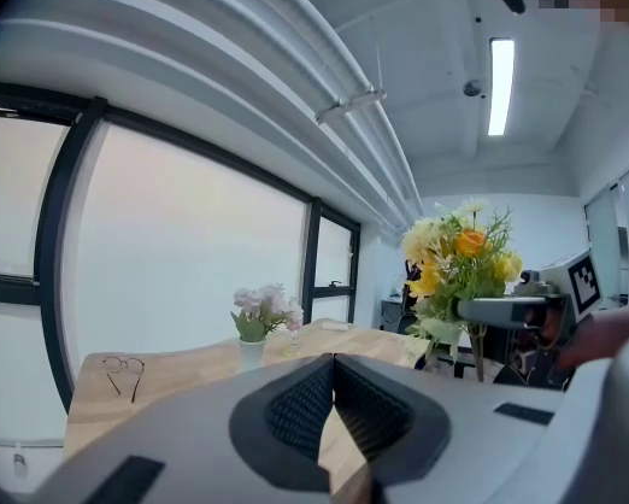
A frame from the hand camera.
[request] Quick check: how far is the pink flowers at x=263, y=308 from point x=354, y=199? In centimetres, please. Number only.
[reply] 152.7
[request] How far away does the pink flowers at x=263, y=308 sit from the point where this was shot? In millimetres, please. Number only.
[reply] 322
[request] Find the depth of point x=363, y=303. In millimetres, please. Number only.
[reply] 2158
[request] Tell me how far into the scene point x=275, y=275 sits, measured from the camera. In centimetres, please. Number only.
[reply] 139.3
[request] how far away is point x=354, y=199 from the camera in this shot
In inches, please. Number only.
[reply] 64.8
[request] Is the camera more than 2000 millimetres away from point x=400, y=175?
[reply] no
